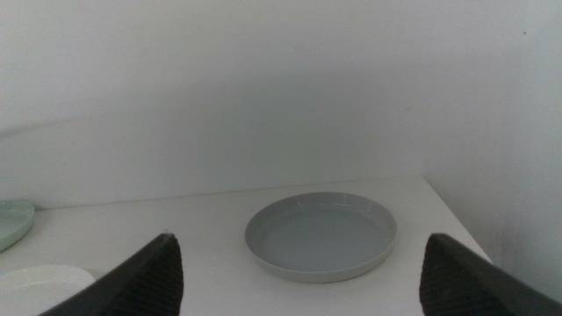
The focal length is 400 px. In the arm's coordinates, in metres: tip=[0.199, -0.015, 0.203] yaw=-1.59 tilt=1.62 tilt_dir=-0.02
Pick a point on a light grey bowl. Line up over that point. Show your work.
Light grey bowl: pixel (320, 235)
Spot straight below the gripper: below the image
Offset right in the image ≈ 0.024 m
Offset up in the image ≈ 0.352 m
Image right, in the arm's axes = (cos(yaw), sin(yaw)) = (cos(-1.59), sin(-1.59)) = (-0.019, -1.000)
Image up, in the arm's axes = (-sin(yaw), cos(yaw)) = (1.000, -0.019)
Move = offset right · image right + offset up · image up = 0.024 · (-0.019, -1.000) + 0.352 · (1.000, -0.019) = (0.352, -0.031) m
New position = tip + move = (0.199, -0.015) + (0.352, -0.031) = (0.551, -0.046) m
Length of the move = √(0.352² + (-0.031)²) = 0.353 m
Lined up before the move (within 0.02 m)? 0.353 ≥ 0.02, so no
